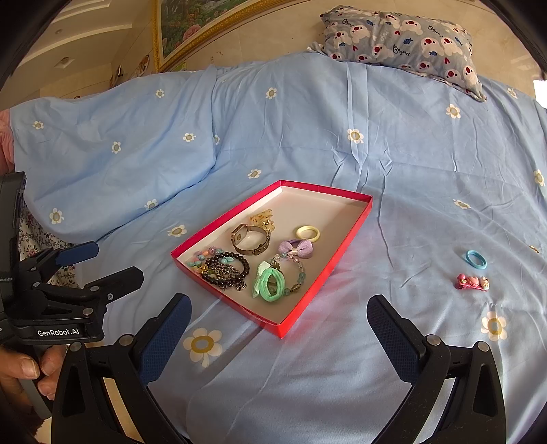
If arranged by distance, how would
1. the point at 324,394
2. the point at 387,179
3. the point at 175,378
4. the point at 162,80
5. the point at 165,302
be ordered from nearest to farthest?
the point at 324,394
the point at 175,378
the point at 165,302
the point at 387,179
the point at 162,80

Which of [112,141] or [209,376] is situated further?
[112,141]

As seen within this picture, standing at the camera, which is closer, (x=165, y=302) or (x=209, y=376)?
(x=209, y=376)

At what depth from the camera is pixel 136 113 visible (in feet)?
1.902

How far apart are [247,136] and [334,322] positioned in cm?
68.0

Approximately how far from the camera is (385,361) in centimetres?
14.3

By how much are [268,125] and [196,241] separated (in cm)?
49.3

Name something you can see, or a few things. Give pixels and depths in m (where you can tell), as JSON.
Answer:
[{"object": "watch", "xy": [249, 241], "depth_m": 0.333}, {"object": "blue flowered bedsheet", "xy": [392, 163], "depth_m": 0.459}, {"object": "blue hair tie", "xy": [475, 259]}, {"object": "shallow red box", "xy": [306, 299], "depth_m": 0.204}]

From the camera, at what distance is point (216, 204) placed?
0.521 m

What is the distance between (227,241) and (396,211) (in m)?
0.315

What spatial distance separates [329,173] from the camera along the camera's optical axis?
527 mm

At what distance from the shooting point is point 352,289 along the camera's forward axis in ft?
0.739

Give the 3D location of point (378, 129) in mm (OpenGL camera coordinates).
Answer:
(274, 286, -472)

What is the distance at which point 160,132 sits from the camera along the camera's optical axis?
2.134 feet

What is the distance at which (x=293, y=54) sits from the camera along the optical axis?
1.816ft

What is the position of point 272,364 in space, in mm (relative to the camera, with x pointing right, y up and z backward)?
(-5, -117, -162)

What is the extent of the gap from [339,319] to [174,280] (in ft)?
0.780

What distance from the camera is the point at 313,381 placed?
5.58 inches
